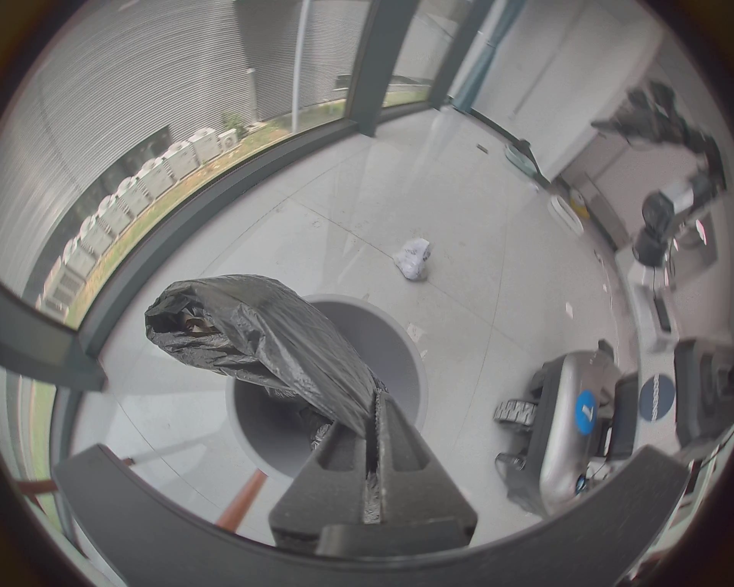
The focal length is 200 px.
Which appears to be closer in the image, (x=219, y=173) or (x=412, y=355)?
(x=412, y=355)

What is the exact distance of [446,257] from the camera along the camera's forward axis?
25.41 inches

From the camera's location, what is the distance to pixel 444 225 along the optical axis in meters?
0.710

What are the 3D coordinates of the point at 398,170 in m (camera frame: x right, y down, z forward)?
(0.144, -0.557, 0.798)

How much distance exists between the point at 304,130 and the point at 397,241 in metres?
0.653

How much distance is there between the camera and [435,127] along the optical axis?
4.045 ft

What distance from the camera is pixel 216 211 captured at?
0.501 metres

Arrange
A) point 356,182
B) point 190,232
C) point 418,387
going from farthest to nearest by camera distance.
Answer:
1. point 356,182
2. point 190,232
3. point 418,387

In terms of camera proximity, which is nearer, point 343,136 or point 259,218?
point 259,218

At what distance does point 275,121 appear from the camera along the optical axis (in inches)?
21.22

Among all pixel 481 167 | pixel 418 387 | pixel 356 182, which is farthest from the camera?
pixel 481 167

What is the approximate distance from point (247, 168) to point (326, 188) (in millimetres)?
289

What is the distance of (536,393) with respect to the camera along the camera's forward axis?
434mm

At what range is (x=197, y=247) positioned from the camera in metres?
0.455

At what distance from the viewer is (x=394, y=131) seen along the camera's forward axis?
3.283 feet

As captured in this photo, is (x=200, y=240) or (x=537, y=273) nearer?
(x=200, y=240)

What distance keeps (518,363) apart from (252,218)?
38.27 inches

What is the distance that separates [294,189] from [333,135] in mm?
411

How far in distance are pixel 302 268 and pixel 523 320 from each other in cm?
78.5

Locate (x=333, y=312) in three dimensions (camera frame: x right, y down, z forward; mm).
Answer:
(-42, 23, 249)

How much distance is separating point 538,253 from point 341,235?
102.4 centimetres

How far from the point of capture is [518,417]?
361mm

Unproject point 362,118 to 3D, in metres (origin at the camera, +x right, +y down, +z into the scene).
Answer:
(-0.018, -0.908, 0.818)
